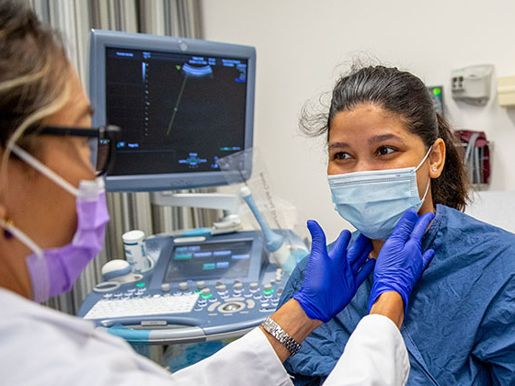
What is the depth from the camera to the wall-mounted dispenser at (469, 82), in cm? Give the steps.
Opposite edges: (450, 85), (492, 85)
Real span parallel to the image plane: about 18.2 cm
Span in pixels = 492 - 450 = 42 px
Focal length: about 520 px
Distance from the camera = focal length * real span / span in pixels = 520 * 18.2 / 42 = 225.3 cm
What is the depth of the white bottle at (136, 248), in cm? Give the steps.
Opposite edges: (133, 229), (139, 272)
Real span parallel to the image plane: about 15.1 cm
Span in pixels = sqrt((139 - 133)^2 + (272 - 229)^2) = 43 px
Distance from the camera = focal length * real span / span in pixels = 520 * 15.1 / 43 = 182.6 cm
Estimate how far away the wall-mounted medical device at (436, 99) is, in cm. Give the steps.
Opposite edges: (440, 85), (443, 117)
Real span parallel to the image plane: about 14.2 cm
Span in pixels = sqrt((443 - 440)^2 + (117 - 85)^2) = 32 px
Distance from the camera = focal length * real span / span in pixels = 520 * 14.2 / 32 = 230.8 cm
